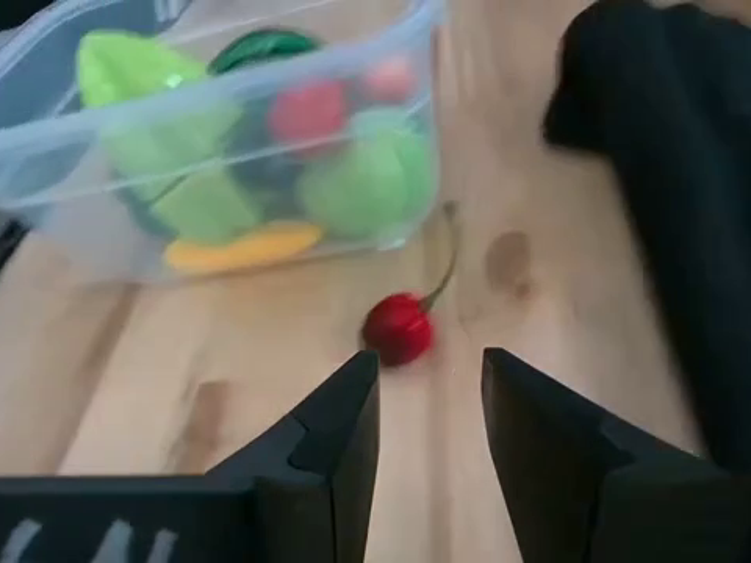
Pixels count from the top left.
How far would the fingers have to move in a straight line to touch the black cloth located at (726,204)? Reply in plain English. Distance from the fingertips to the black cloth located at (726,204): 4.2 inches.
How far would the fingers have to move in a straight line to touch the tub located at (21,149)? Reply in plain English. Distance from the fingertips to the tub located at (21,149): 5.1 inches.
How far would the fingers have to move in a straight line to touch the red cherry located at (399,327)? Reply in plain English. Distance from the fingertips to the red cherry located at (399,327): 1.9 inches.
